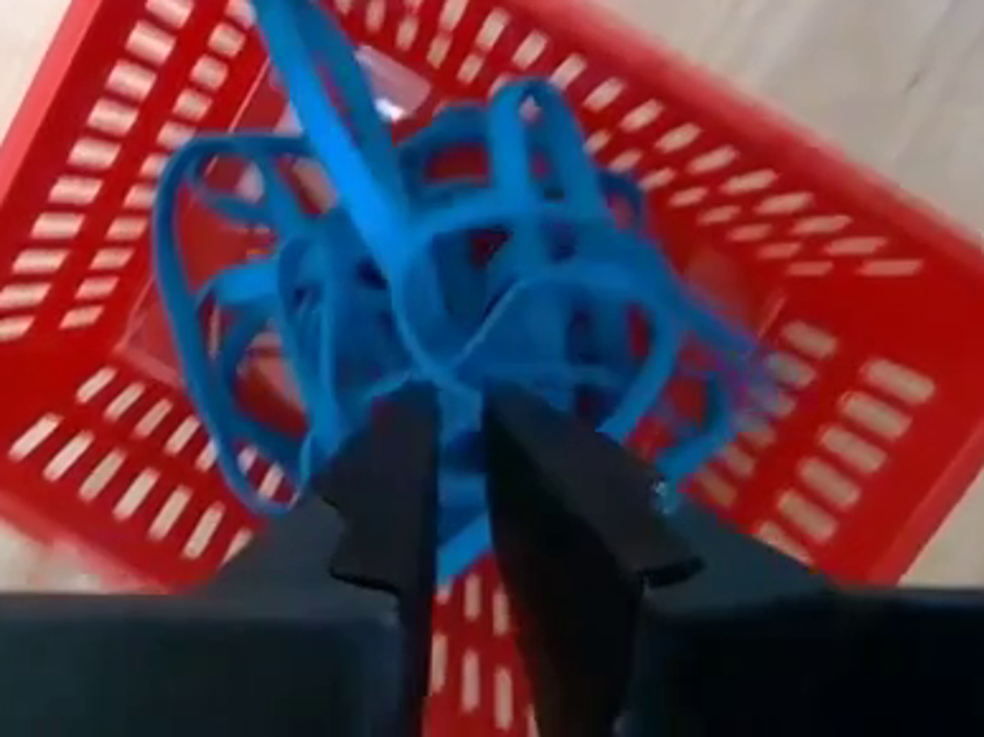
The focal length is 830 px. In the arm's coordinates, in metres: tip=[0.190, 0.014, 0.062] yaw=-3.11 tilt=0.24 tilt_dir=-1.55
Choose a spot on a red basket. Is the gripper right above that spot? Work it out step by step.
Red basket: pixel (34, 407)
Where the gripper would land: (437, 376)
Error right in the image: about -0.074 m
Error up in the image: about -0.009 m
Image right, in the arm's axes = (cos(yaw), sin(yaw)) = (cos(-3.11), sin(-3.11)) = (-1.000, -0.032)
Image up, in the arm's axes = (-sin(yaw), cos(yaw)) = (0.032, -1.000)
Move = error right * image right + error up * image up = -0.074 * (-1.000, -0.032) + (-0.009) * (0.032, -1.000) = (0.074, 0.011) m
Goal = tip + move = (0.190, 0.014) + (0.074, 0.011) = (0.264, 0.025) m
Length of the move = sqrt(0.074^2 + 0.011^2) = 0.075 m
Lined up (within 0.02 m)? 0.075 >= 0.02, so no
